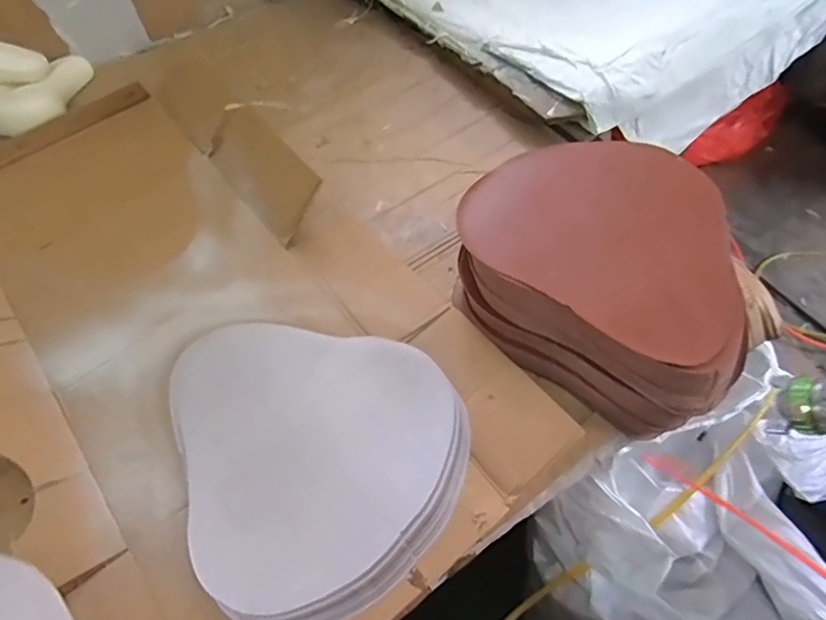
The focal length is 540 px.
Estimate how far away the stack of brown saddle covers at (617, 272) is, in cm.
70.0
